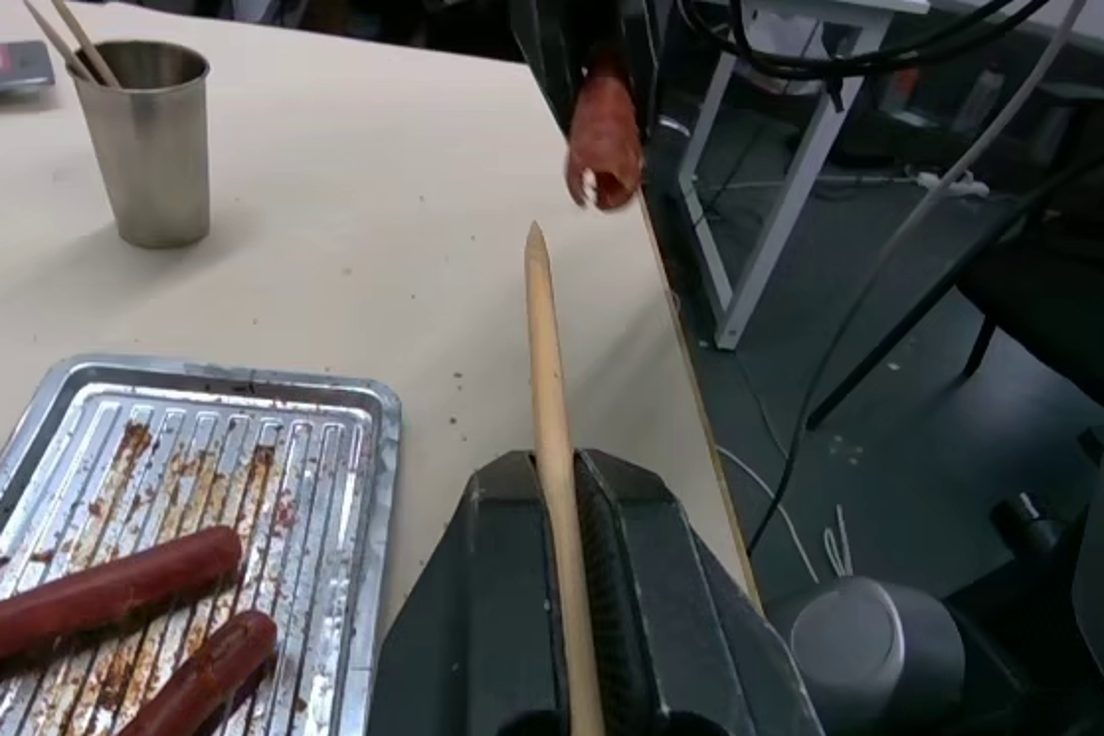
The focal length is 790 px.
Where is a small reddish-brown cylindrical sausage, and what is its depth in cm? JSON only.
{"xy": [92, 598], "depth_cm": 23.1}
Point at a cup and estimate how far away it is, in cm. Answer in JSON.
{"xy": [149, 123], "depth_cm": 35.8}
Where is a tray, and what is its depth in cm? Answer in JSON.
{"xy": [131, 454], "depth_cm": 29.8}
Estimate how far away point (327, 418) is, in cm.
32.4
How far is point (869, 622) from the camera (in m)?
0.40
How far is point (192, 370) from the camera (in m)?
0.32
